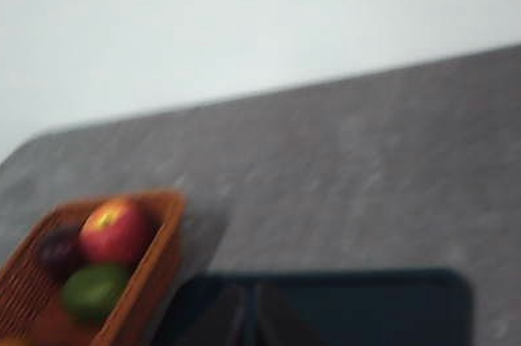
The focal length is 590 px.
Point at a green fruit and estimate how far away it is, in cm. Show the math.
Pixel: (92, 292)
Edges: (75, 317), (111, 263)
Size in pixels = sqrt((111 - 75)**2 + (317 - 263)**2) = 65 px
Actual size ~ 5.7 cm
Depth = focal length * actual size / size in pixels = 590 * 5.7 / 65 = 51.7 cm
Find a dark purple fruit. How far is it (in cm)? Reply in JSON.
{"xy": [59, 254], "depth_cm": 59.5}
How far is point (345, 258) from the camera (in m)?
0.528
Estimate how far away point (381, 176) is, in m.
0.602
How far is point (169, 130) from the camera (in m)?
0.878
